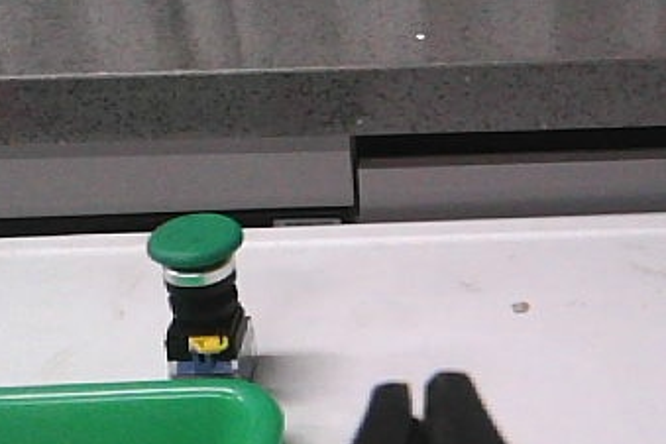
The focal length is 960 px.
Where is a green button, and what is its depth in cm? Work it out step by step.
Pixel: (197, 240)
Edge pixels: (147, 247), (243, 237)
Apparent size = sqrt((243 - 147)^2 + (247 - 237)^2) = 97 px
True size ≈ 3.8 cm
Depth = focal length * true size / apparent size = 960 * 3.8 / 97 = 37.6 cm
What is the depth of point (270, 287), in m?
0.506
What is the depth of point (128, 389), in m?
0.387
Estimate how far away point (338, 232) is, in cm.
55.4
